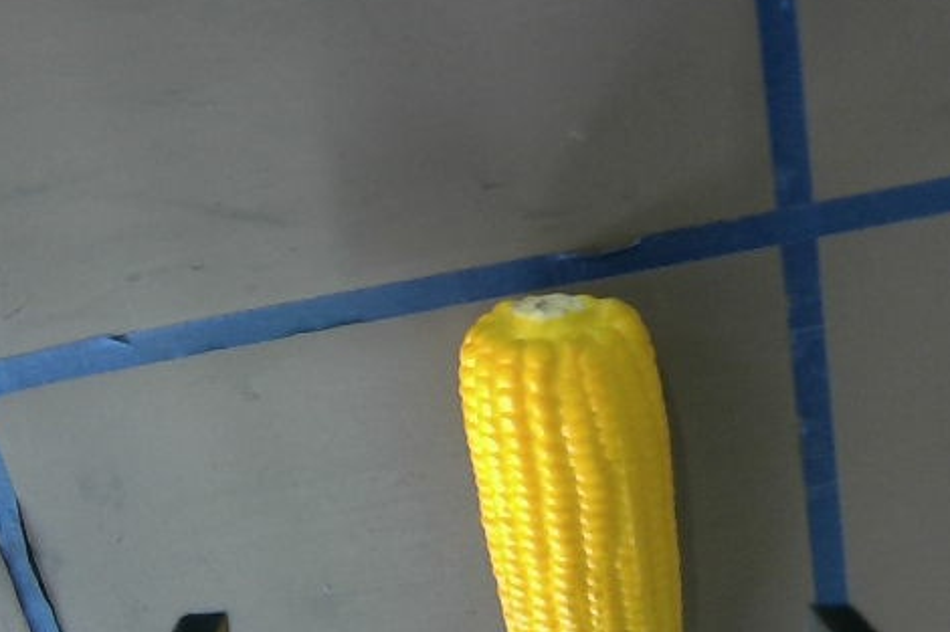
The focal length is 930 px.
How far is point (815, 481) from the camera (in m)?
0.28
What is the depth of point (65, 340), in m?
0.26
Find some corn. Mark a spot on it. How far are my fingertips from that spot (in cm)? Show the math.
Where the fingertips would meet: at (508, 631), depth ≈ 16.0 cm
Corn: at (562, 398), depth ≈ 21.9 cm
Forward = object depth − fingertip depth = 21.9 − 16.0 = 5.9 cm
Right of the fingertips ≈ 1.7 cm
Down from the fingertips ≈ -3.3 cm
Total distance = √(forward² + right² + down²) = √(5.9² + 1.7² + (-3.3)²) = 7.0 cm
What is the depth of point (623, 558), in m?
0.23
